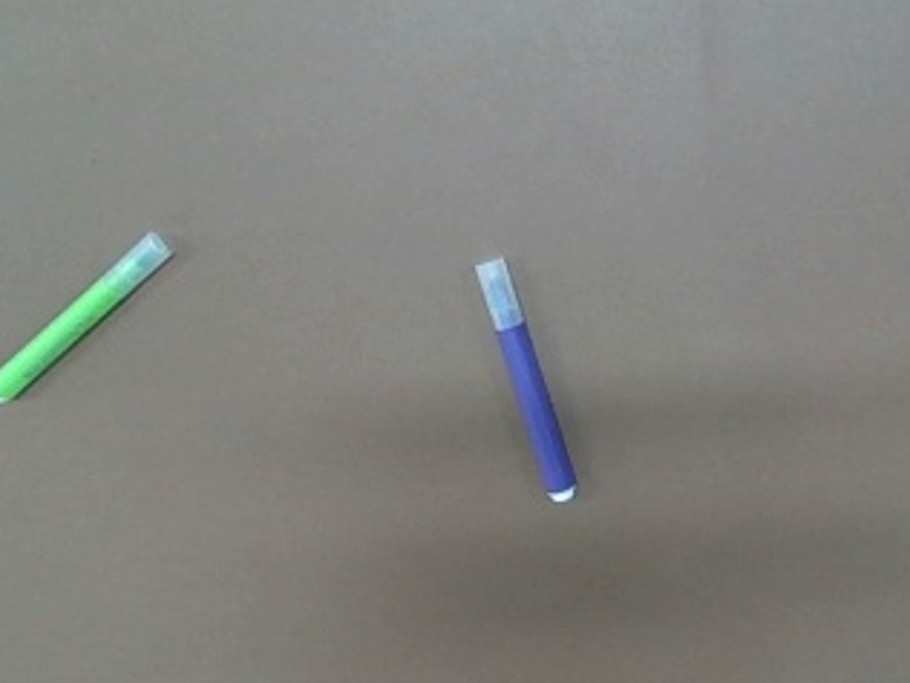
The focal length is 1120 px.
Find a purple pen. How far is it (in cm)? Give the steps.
Location: (493, 280)
Edge pixels: (489, 260), (566, 498)
Size in pixels = sqrt((566 - 489)**2 + (498 - 260)**2) = 250 px
True size ~ 13.2 cm
Depth = focal length * true size / size in pixels = 1120 * 13.2 / 250 = 59.1 cm
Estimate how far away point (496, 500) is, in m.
0.606
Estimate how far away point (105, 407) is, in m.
0.612
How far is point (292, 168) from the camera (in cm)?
57.5
